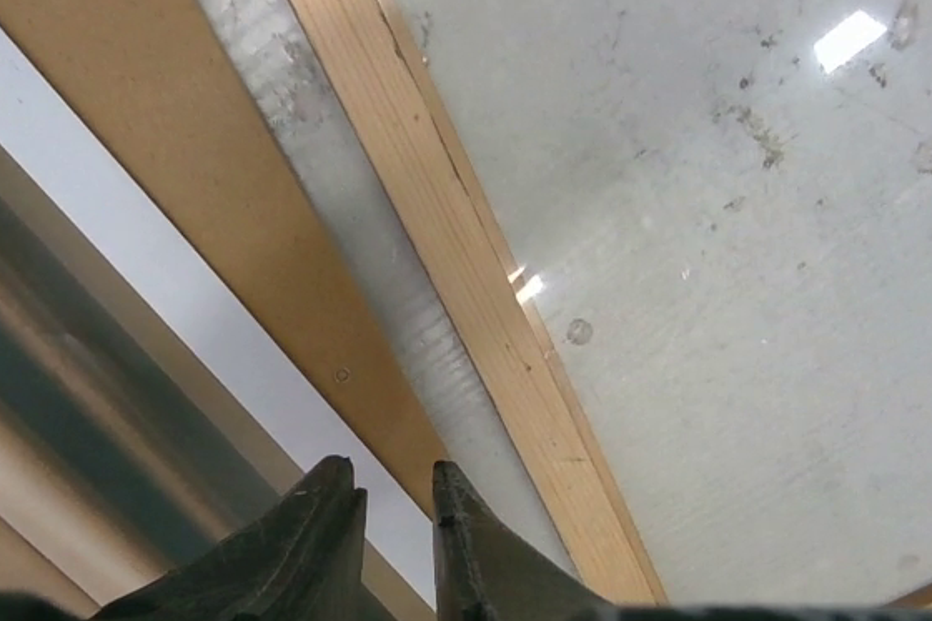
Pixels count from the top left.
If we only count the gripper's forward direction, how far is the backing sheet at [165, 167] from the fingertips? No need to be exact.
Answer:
5 centimeters along the approach axis.
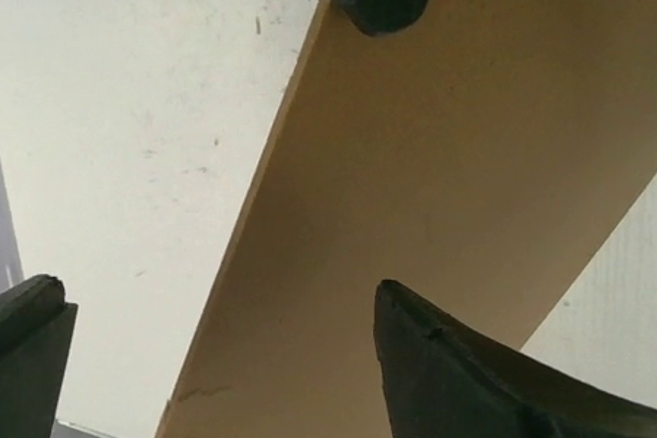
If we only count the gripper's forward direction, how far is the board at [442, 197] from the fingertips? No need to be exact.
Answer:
3 centimeters along the approach axis.
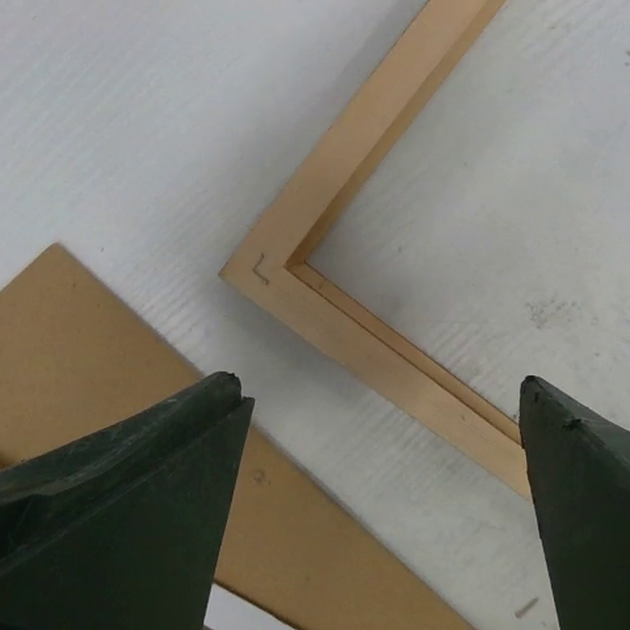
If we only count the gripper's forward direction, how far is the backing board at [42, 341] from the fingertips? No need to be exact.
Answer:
3 centimeters along the approach axis.
